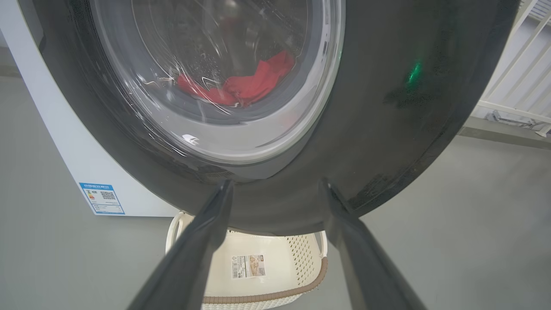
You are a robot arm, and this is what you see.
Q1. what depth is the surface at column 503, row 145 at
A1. 121.3 cm.

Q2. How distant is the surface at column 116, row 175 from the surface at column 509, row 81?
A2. 185.0 cm.

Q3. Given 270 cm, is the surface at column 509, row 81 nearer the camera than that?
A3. Yes.

